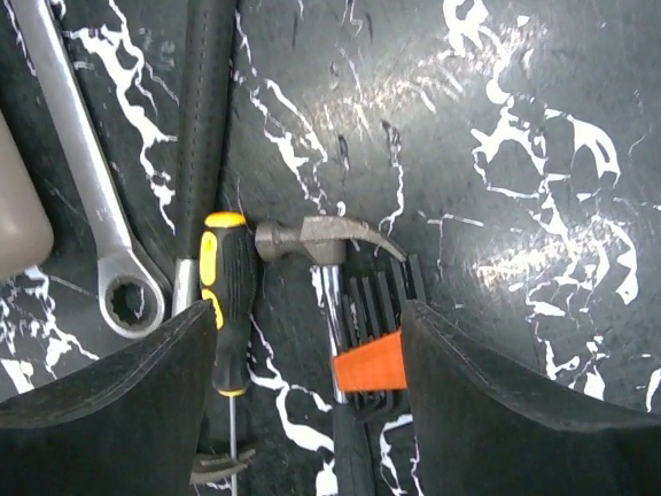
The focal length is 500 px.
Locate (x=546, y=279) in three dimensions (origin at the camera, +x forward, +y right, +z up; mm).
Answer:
(216, 93, -14)

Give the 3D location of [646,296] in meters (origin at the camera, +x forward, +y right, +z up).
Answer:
(0.211, 0.132, -0.020)

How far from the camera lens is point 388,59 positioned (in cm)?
21.1

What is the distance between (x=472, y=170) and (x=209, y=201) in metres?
0.116

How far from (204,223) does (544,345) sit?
159 millimetres

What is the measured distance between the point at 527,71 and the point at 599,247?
3.09 inches

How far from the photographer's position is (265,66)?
219mm

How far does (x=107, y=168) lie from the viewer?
0.237 m

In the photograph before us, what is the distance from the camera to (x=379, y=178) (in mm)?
220

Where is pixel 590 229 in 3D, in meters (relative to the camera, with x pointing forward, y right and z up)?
(0.210, 0.108, 0.008)

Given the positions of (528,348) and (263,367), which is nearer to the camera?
(528,348)

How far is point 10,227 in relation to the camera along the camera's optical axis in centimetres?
21.4

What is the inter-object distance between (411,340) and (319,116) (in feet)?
0.401

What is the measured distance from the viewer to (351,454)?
23.8cm

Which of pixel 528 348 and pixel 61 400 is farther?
pixel 528 348

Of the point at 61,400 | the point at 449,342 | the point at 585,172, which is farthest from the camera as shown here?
the point at 585,172

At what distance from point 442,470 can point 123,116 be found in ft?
0.689

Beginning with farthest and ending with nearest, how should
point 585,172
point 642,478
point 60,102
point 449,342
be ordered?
point 60,102 → point 585,172 → point 449,342 → point 642,478

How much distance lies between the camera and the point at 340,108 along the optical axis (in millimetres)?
217

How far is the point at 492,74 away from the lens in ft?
0.673

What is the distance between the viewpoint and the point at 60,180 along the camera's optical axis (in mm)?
245

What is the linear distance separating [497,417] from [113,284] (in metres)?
0.212

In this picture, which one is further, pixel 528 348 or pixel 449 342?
pixel 528 348
